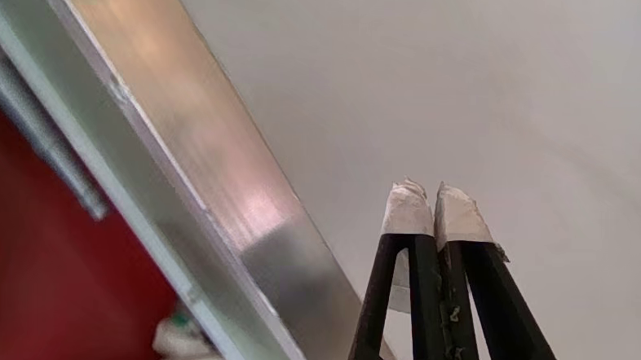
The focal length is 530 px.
**Question:** Report the depth value at the surface at x=623, y=188. (in centimetres)
**Answer:** 34.1 cm

**Question:** Please report the distance between the lens and the surface at x=469, y=55. (in centimetres)
**Answer:** 36.4 cm

**Question:** Which is farther away in this picture, the surface at x=42, y=239 or the surface at x=629, y=180?
**Answer:** the surface at x=42, y=239

**Question:** What's the z-distance of the surface at x=476, y=160 from the camera, in centimetres?
**Answer:** 39.7 cm

**Question:** Check the photo: how much farther is the surface at x=87, y=175 than the surface at x=450, y=84, in centimetres?
**Answer:** 31.0 cm

